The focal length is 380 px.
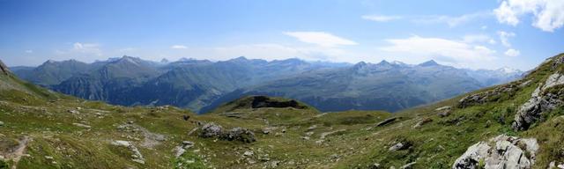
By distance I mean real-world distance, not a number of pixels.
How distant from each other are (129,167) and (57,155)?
283 inches

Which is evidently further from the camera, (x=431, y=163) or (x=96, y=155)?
(x=96, y=155)

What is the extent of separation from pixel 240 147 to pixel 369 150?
74.9ft

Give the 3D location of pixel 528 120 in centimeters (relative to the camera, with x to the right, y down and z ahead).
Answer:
(1585, 230, 2467)

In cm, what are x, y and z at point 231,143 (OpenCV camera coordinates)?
(-772, 907, 5844)

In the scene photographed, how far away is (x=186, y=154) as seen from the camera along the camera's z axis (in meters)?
49.4

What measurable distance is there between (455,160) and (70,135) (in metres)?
40.6

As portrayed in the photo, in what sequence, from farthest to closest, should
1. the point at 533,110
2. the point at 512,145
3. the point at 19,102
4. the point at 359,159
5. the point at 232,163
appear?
the point at 19,102
the point at 232,163
the point at 359,159
the point at 533,110
the point at 512,145

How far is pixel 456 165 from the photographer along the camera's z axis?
23953 millimetres

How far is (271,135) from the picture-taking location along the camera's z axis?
257 feet

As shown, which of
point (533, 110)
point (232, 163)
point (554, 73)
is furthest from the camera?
point (232, 163)

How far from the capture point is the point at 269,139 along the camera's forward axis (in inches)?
2736

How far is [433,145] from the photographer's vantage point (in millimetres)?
31234

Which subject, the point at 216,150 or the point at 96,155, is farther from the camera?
the point at 216,150

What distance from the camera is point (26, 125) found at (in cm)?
4634

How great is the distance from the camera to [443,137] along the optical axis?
31875 millimetres

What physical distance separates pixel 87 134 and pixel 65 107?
1060 inches

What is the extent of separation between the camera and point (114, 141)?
4347cm

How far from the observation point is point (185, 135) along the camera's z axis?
61781 millimetres

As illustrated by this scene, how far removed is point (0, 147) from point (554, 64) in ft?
191

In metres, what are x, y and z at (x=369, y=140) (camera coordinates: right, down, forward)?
(12.89, 8.23, 56.34)

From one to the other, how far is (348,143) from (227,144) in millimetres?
18287

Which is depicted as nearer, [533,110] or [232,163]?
[533,110]
